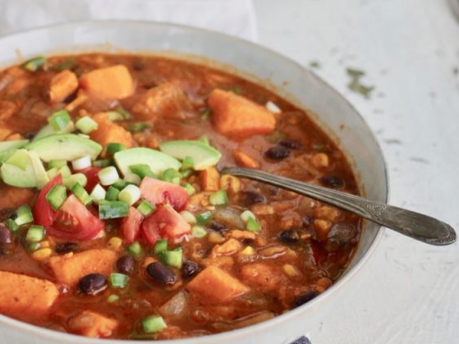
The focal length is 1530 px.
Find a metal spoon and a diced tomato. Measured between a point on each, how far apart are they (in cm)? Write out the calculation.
Metal spoon: at (360, 207), depth ~ 70.7 cm
Diced tomato: at (66, 216), depth ~ 70.4 cm
Offset in the image plane ~ 13.6 cm
Depth offset = 70.7 - 70.4 = 0.3 cm
Total distance = sqrt(offset in the image plane**2 + depth offset**2) = sqrt(13.6**2 + 0.3**2) = 13.6 cm
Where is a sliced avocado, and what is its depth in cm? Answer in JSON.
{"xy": [65, 146], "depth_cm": 74.4}
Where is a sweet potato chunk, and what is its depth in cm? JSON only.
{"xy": [17, 295], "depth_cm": 67.0}
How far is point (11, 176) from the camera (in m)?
0.730
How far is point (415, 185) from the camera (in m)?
0.809
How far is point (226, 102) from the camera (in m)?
0.796
